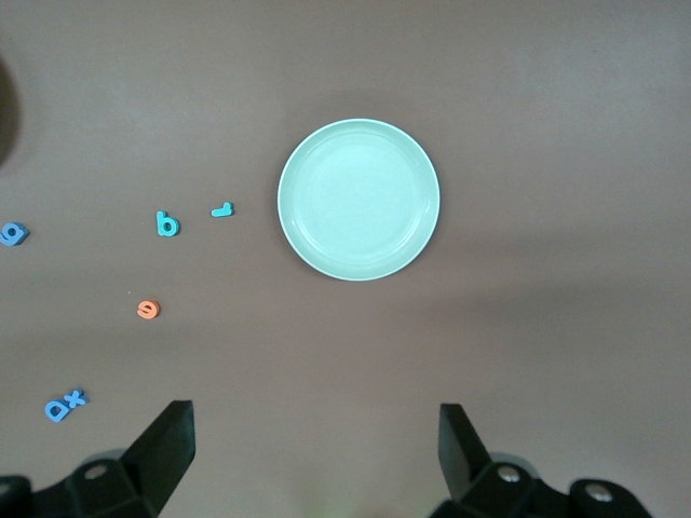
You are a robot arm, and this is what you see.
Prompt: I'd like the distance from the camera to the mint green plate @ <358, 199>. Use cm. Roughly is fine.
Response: Looks like 53 cm.

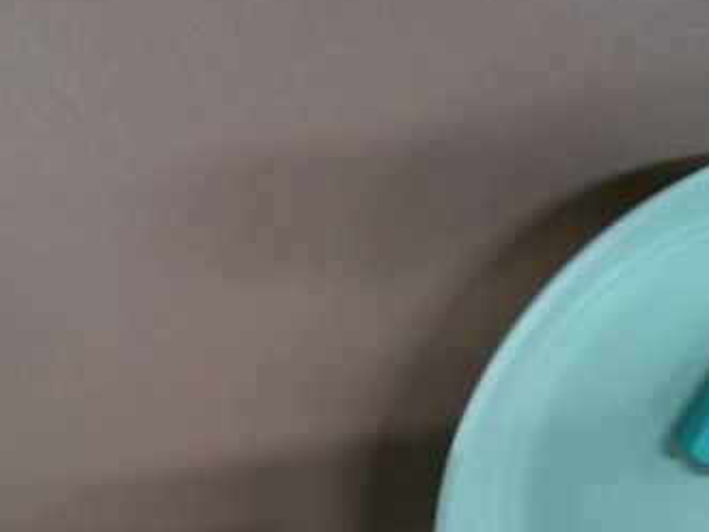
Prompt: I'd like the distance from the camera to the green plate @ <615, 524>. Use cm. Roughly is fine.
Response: Looks like 22 cm.

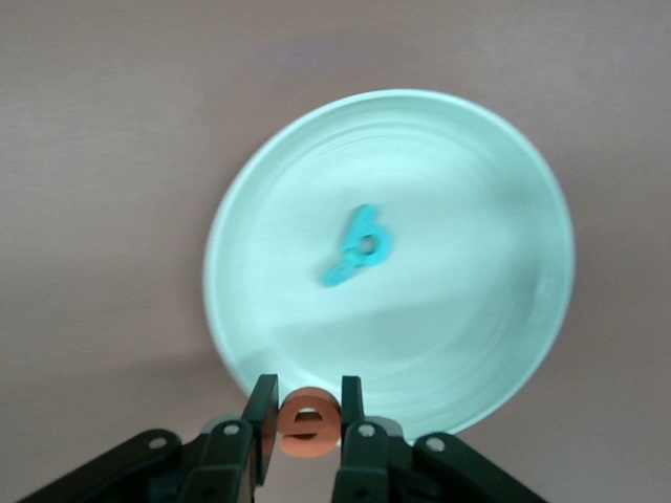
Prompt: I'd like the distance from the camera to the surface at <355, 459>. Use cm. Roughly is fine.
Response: Looks like 10 cm.

